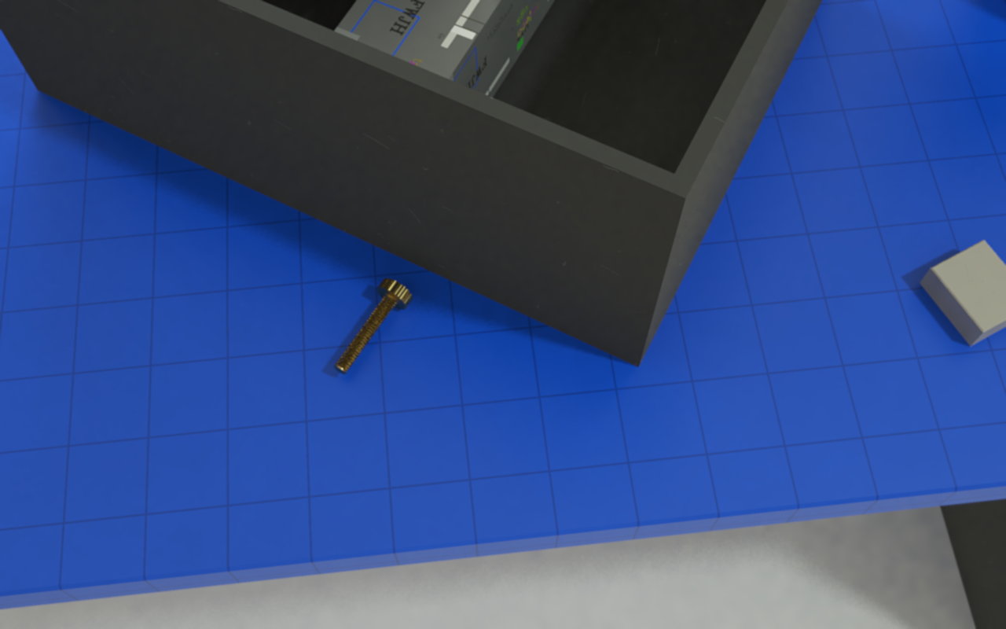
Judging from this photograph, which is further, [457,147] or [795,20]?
[795,20]

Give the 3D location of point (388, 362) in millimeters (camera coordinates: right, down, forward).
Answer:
(-61, 26, 594)

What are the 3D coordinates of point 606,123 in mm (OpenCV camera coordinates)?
(62, -114, 659)

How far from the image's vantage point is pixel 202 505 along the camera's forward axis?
56.0cm

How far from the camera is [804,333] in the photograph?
602 mm

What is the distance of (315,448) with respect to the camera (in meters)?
0.573

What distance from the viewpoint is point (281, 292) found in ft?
2.011

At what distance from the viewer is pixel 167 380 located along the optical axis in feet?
1.935

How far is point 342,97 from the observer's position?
50.3 cm

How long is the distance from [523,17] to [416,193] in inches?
6.59

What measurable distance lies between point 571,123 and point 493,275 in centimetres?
12.8

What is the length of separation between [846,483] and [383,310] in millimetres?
257

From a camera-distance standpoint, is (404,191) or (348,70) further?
(404,191)

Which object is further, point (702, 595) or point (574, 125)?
point (702, 595)

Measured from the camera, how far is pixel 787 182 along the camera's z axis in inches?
25.36

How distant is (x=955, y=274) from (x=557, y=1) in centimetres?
29.2

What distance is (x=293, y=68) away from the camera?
50.2 centimetres
